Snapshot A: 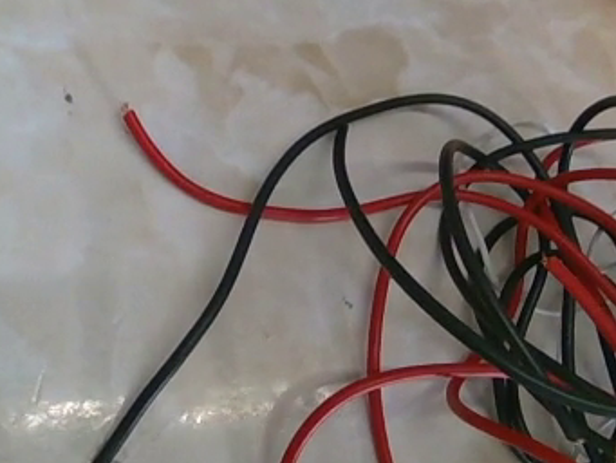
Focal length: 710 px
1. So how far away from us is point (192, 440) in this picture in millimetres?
162
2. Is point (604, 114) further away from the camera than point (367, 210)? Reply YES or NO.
YES
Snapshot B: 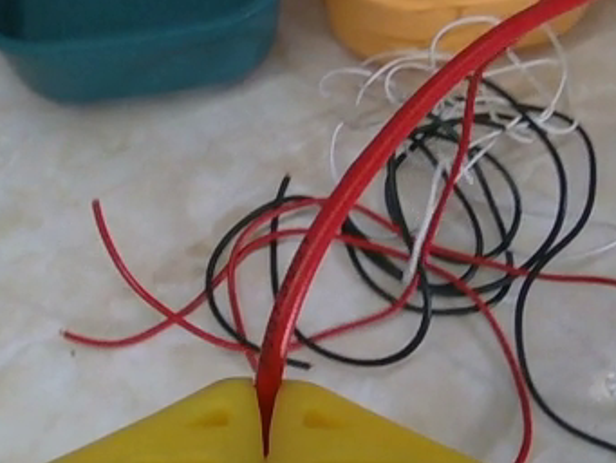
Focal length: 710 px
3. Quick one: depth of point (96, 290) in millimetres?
325
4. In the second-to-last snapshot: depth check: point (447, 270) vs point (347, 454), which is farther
point (447, 270)
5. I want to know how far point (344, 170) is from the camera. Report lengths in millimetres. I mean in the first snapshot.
192
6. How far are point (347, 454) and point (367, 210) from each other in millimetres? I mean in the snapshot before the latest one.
63
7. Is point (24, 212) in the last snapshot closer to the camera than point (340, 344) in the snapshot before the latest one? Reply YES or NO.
NO
